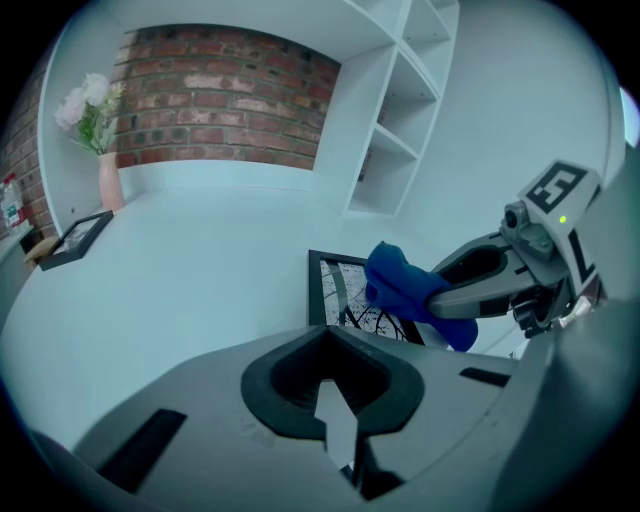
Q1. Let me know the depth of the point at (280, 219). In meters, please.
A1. 0.291 m

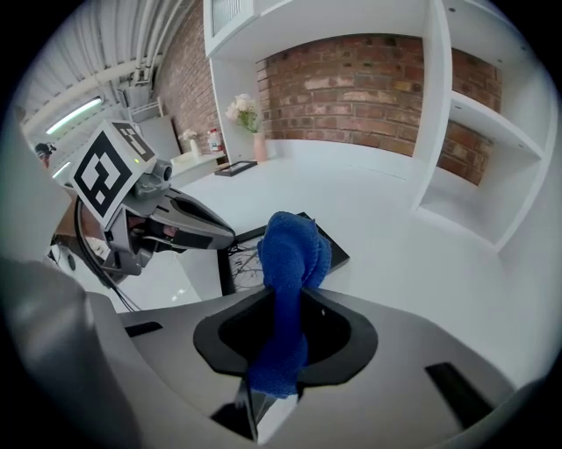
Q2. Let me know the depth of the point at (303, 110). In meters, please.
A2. 0.511 m

